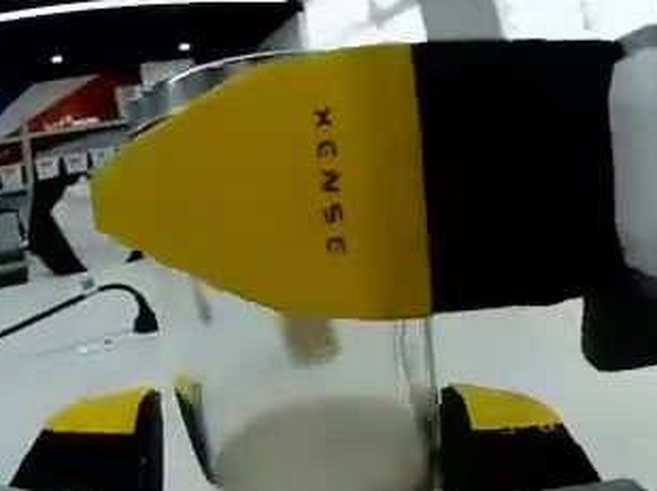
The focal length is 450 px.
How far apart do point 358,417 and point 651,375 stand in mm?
228

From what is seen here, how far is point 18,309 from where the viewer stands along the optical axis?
61.4 cm

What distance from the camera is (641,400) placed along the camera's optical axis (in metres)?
0.190

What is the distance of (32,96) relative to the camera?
4.184 metres

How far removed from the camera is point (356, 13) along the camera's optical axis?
3.429 m

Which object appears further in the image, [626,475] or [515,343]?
[515,343]

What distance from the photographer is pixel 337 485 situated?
0.087 m

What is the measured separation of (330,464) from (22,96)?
5661 mm

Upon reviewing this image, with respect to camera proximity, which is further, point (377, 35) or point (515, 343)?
point (377, 35)

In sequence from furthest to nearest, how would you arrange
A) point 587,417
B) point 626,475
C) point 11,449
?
1. point 11,449
2. point 587,417
3. point 626,475

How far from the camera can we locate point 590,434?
0.596 ft

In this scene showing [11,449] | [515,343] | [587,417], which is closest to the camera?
[587,417]

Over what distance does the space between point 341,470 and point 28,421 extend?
0.295 metres

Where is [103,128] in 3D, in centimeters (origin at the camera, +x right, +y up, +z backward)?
(-253.0, 126.8, -443.5)

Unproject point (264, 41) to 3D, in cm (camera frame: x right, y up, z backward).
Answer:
(-74.2, 239.5, -483.9)

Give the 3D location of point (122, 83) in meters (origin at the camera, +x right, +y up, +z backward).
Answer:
(-2.444, 1.873, -4.635)

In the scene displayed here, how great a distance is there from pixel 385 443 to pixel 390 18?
11.639ft

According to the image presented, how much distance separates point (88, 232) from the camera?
1.048 metres

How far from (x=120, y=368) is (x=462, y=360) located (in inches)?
11.31

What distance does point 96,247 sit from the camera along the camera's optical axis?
1.042 m

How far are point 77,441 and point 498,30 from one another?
2.795 m

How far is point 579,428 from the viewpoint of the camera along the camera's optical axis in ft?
0.622

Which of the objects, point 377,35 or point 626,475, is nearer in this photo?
point 626,475
